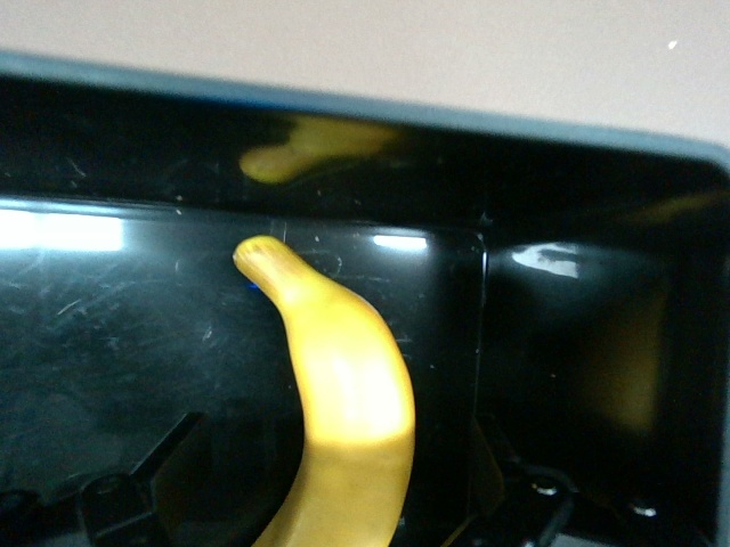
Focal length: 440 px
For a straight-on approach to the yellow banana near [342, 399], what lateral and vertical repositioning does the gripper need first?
right: 2 mm, up: 28 mm

